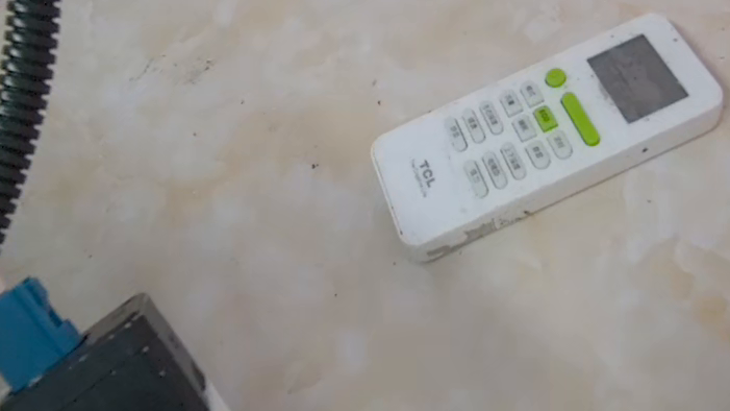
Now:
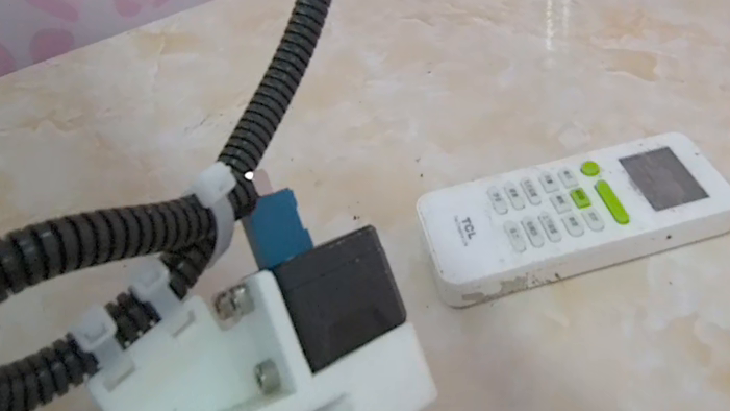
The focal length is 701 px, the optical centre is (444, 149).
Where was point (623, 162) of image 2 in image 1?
[592, 63]
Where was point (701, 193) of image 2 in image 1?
[679, 92]
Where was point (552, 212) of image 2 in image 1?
[515, 141]
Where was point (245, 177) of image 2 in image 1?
moved
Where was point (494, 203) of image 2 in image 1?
[453, 139]
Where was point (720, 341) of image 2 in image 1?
[702, 266]
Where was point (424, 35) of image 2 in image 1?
out of view
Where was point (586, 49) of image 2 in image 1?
out of view
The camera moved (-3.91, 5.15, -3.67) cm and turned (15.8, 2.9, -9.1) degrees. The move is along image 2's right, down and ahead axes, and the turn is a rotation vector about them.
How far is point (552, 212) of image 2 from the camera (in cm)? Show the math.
In image 1: (515, 141)
Lens distortion: small
With the camera's turn undone = (515, 141) rotated by (-15.8, -2.9, 9.1) degrees = (466, 347)
Disparity in y = 347 − 212 = 135 px
Pixels from centre = 347 − 149 = 198 px
Depth = (focal length × move down − pixels from centre × move ahead) / disparity = (701 × 5.15 − 198 × (-3.67)) / 135 = (3610.15 − (-726.66)) / 135 = 4336.81 / 135 = 32.1 cm
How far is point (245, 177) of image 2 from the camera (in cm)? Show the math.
In image 1: it moved, so can't triangulate
Depth ≈ 15.2 cm
